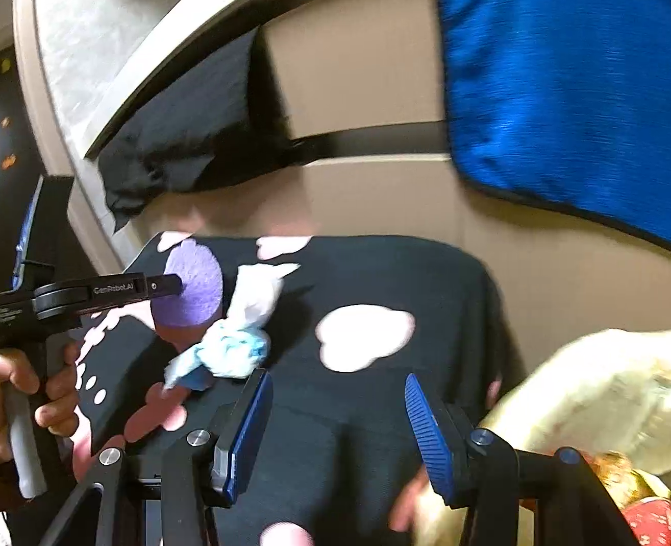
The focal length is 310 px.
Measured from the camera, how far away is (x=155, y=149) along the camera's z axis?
35.1 centimetres

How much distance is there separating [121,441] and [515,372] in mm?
392

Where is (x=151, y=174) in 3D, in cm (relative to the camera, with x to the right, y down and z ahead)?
(-29.4, -16.3, 42.5)

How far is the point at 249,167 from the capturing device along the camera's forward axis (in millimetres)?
322

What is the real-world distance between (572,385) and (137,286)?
277 mm

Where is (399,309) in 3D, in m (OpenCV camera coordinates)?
(0.047, 0.026, 0.226)

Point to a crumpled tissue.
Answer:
(238,337)

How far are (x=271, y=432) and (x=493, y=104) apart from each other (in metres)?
0.257

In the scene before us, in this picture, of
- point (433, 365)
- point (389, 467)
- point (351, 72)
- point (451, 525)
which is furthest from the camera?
point (351, 72)

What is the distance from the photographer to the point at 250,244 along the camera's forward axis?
399 mm

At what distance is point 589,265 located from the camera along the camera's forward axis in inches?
7.47

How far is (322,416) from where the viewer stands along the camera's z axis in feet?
0.572

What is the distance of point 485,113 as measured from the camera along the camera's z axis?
0.176 metres

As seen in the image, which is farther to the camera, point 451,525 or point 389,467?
point 389,467

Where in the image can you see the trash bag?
[620,409]

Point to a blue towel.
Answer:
(595, 77)

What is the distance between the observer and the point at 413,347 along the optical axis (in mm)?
194

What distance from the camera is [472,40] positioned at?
14.8cm

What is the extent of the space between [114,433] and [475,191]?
369 mm

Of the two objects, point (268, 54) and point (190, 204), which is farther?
point (190, 204)
